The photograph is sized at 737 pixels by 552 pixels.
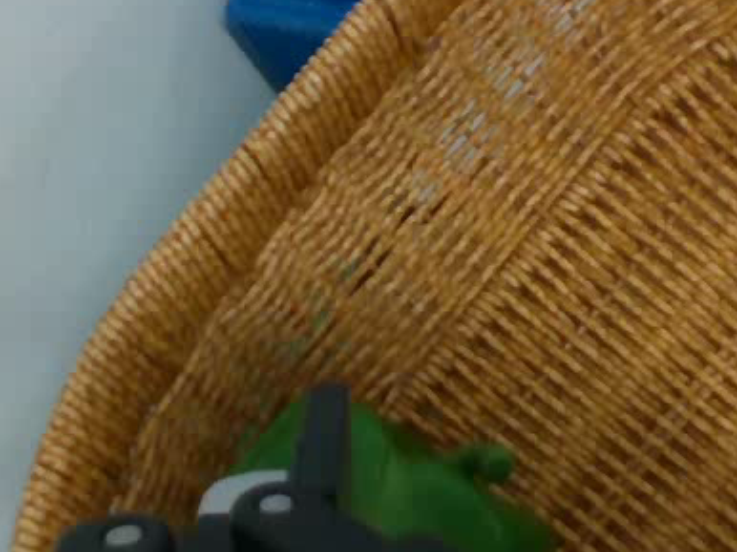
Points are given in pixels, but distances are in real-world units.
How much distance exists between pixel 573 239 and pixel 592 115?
3.4cm

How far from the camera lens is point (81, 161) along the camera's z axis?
0.425 m

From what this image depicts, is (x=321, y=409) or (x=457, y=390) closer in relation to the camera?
(x=321, y=409)

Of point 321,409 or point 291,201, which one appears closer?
point 321,409

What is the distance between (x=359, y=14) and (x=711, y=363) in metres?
0.119

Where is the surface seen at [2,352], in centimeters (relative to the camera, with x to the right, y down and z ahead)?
(-12.9, 2.7, 41.5)

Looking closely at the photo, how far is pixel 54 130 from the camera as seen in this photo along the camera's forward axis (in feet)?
1.343

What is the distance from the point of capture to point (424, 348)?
298 millimetres

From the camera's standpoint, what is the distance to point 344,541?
0.407 feet

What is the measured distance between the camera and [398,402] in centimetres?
29.6

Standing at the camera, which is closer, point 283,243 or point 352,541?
point 352,541

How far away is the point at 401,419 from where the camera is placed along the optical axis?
29.4cm

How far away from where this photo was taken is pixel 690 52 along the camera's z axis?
0.307 metres

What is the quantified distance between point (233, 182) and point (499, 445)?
0.091m

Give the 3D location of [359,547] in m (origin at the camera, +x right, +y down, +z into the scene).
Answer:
(-0.001, 0.029, 0.122)

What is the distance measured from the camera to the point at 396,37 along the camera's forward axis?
0.264m

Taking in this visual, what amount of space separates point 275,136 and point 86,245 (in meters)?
0.202

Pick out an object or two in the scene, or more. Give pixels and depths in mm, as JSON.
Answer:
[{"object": "green pepper-like vegetable", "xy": [432, 495], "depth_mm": 244}]
